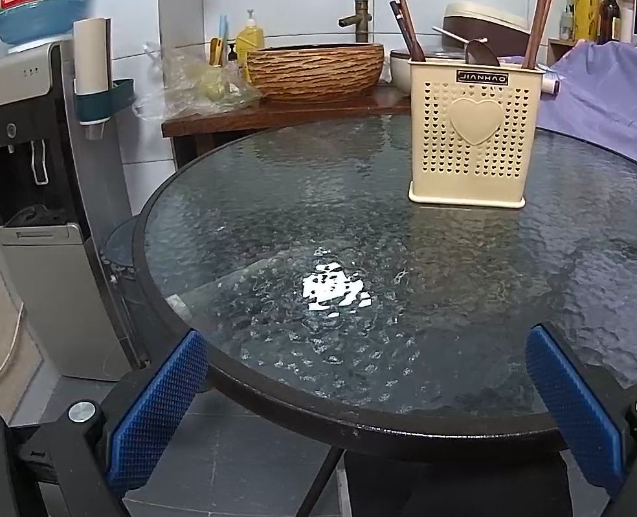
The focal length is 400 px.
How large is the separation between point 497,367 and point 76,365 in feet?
4.002

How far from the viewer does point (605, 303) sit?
9.96 inches

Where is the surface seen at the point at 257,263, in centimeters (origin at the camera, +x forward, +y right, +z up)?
(34.9, -5.4, -0.5)

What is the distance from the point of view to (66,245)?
0.828 m

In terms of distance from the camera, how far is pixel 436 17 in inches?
45.01

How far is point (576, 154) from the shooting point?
0.562 meters

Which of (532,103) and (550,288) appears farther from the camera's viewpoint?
(532,103)

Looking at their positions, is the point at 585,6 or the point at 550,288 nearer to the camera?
the point at 550,288

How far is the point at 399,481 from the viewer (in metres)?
0.327

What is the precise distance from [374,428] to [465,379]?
65 mm

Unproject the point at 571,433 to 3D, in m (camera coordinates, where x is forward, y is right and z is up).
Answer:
(0.073, 0.057, -0.043)

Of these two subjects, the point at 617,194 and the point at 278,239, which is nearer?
the point at 278,239

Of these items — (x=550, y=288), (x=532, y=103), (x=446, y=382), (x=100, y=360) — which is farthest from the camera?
(x=100, y=360)

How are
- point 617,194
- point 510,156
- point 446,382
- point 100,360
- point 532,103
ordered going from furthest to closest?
point 100,360 > point 617,194 > point 510,156 > point 532,103 > point 446,382

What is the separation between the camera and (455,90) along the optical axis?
348 millimetres

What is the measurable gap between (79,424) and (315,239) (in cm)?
31.6

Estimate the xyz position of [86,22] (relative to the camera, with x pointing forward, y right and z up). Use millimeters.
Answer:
(622, -511, 467)

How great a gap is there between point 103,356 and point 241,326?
0.959m

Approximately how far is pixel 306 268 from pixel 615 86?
41.40 inches

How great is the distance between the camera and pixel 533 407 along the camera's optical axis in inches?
7.59

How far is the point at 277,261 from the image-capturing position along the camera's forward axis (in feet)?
1.150

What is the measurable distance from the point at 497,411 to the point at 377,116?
73.4 centimetres

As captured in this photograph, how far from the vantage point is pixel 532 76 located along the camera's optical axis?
318mm
